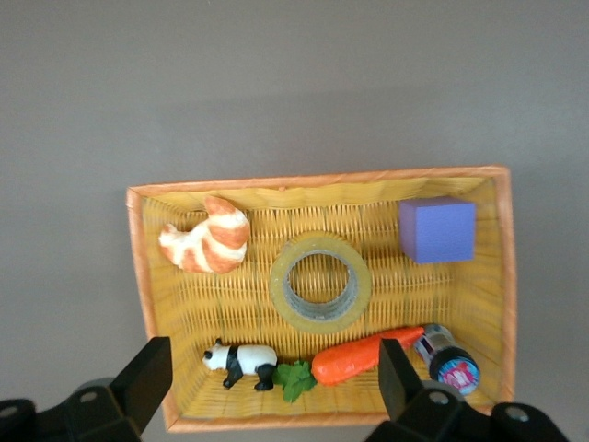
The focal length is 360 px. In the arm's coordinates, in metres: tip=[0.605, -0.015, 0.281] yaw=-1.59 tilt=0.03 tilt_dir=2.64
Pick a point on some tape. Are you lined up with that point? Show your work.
Tape: pixel (321, 283)
Going straight down, the gripper lands at: (290, 259)
Error right in the image ≈ 0.036 m
Error up in the image ≈ -0.041 m
Image right, in the arm's axes = (cos(yaw), sin(yaw)) = (cos(-1.59), sin(-1.59)) = (-0.019, -1.000)
Image up, in the arm's axes = (-sin(yaw), cos(yaw)) = (1.000, -0.019)
Move = error right × image right + error up × image up = 0.036 × (-0.019, -1.000) + (-0.041) × (1.000, -0.019) = (-0.042, -0.035) m
Target = tip + move = (0.605, -0.015) + (-0.042, -0.035) = (0.563, -0.050) m
Length of the move = √((-0.042)² + (-0.035)²) = 0.055 m
Lined up (within 0.02 m)? 0.055 ≥ 0.02, so no
